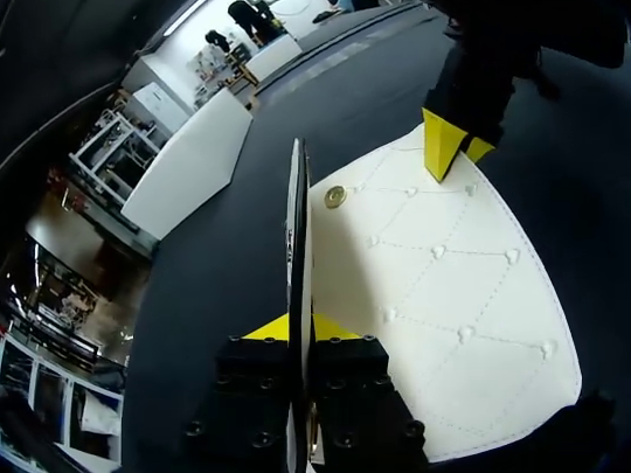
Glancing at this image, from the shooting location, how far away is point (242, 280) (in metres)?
0.290

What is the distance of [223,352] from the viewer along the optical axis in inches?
3.08

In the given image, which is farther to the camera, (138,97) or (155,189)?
(138,97)

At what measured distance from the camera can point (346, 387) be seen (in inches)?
2.74

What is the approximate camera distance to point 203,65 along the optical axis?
388.8 cm

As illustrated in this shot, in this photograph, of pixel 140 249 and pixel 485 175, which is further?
pixel 140 249

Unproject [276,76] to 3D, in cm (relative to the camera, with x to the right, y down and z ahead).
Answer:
(-19.0, -81.9, 106.6)

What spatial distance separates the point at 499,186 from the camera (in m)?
0.166

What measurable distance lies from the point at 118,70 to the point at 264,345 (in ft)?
18.704

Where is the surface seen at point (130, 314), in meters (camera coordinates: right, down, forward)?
(-2.637, 1.165, 2.697)

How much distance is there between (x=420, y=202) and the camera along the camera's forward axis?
149mm

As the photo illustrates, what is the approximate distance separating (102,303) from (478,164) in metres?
4.890

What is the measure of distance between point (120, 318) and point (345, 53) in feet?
14.448

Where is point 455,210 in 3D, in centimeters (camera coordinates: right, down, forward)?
(8.3, -1.4, 12.9)

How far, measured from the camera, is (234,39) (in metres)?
3.563

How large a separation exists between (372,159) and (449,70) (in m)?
0.101

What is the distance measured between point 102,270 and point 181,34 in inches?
190.09

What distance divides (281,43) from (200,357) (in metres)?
1.572

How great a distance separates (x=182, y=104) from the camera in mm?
3995

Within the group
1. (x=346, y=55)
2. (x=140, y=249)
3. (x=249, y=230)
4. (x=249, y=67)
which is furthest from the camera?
(x=140, y=249)

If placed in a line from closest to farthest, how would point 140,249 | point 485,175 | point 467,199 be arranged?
point 467,199, point 485,175, point 140,249

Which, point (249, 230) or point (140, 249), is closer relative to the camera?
point (249, 230)

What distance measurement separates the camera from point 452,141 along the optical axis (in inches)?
4.92
